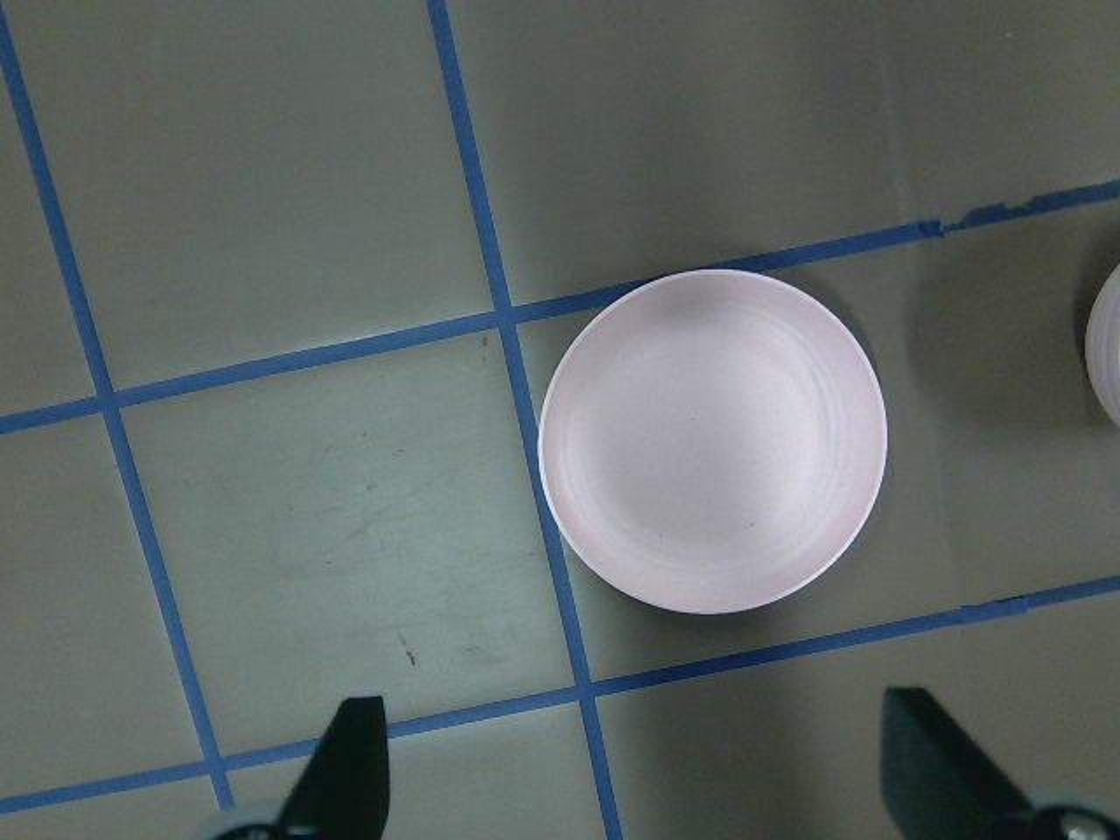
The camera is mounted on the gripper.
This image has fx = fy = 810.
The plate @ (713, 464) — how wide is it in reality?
19.9 centimeters

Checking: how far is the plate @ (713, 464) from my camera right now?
48.9 centimeters

